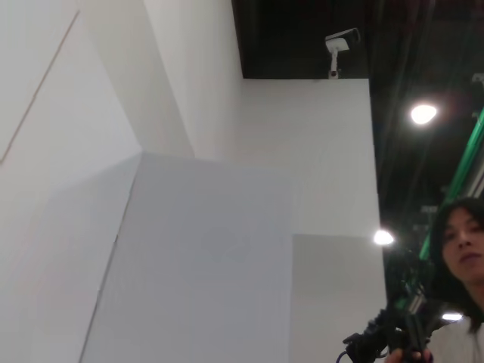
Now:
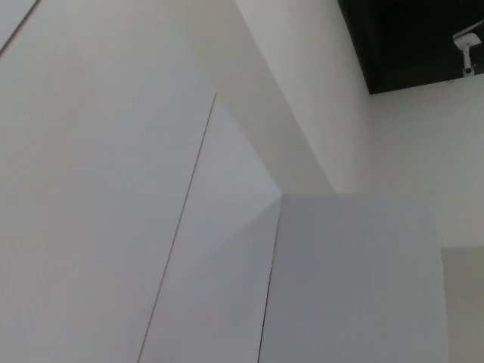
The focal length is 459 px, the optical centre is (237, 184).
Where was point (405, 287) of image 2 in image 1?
[255, 260]
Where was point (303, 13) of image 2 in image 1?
out of view
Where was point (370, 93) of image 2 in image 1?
[244, 77]
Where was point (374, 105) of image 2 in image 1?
[246, 89]
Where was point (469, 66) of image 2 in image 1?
[335, 69]
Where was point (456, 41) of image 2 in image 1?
[327, 42]
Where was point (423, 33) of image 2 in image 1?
[300, 29]
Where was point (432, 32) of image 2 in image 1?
[308, 30]
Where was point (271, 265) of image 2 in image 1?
[118, 226]
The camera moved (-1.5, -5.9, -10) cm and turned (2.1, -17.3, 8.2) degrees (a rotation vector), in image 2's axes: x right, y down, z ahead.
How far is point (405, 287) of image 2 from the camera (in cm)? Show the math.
Match in image 1: (255, 260)
Lens distortion: small
Without the rotation = (255, 260) rotated by (-2.1, 17.3, -8.2) degrees = (413, 269)
Parallax in y = 269 - 287 = -18 px
Pixels from centre = 269 - 184 = 85 px
Depth = (focal length * move down - pixels from centre * move ahead) / parallax = (459 * (-5.9) - 85 * (-10)) / (-18) = (-2708.1 - (-850)) / (-18) = -1858.1 / (-18) = 103.2 cm
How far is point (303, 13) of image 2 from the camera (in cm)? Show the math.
Match in image 1: out of view, so can't triangulate
Estimated depth ≈ 178.4 cm
